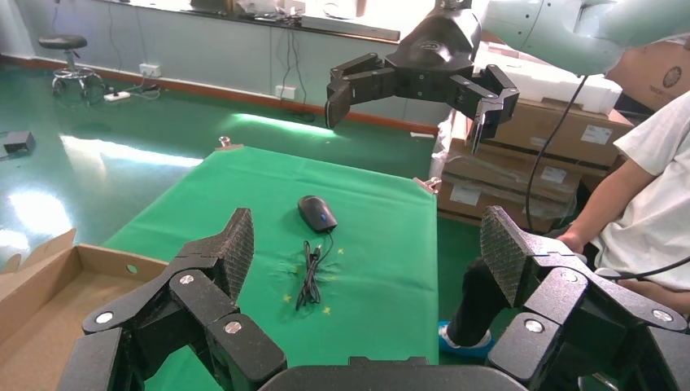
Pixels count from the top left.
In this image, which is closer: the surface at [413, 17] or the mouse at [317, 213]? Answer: The mouse at [317, 213], I think.
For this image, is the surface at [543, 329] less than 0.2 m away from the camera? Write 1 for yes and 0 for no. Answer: 1
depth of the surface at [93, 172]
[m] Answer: I'd estimate 2.186 m.
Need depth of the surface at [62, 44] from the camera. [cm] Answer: It's about 279.8 cm away.
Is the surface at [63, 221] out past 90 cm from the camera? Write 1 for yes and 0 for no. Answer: 1
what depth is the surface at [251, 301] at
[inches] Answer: Its depth is about 22.0 in.
